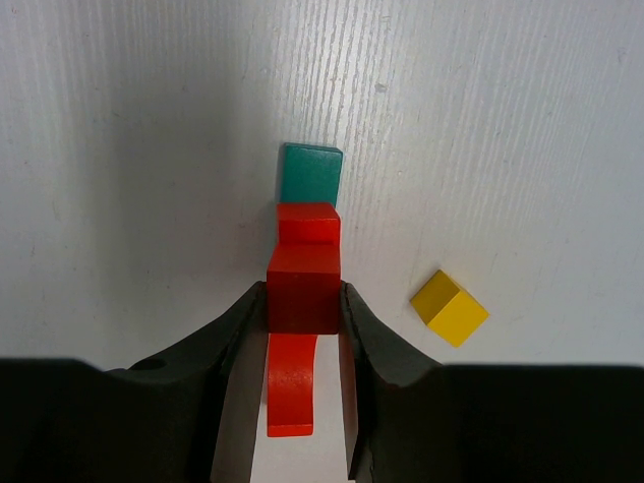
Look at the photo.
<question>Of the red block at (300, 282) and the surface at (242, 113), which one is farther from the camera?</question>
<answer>the surface at (242, 113)</answer>
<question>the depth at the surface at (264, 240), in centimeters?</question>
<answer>19.6 centimeters</answer>
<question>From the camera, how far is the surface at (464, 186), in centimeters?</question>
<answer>20.1 centimeters</answer>
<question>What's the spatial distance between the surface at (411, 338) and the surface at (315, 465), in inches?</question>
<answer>4.3 inches</answer>
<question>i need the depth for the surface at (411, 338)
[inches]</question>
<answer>9.1 inches</answer>
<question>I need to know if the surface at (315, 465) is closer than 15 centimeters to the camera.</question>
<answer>nope</answer>
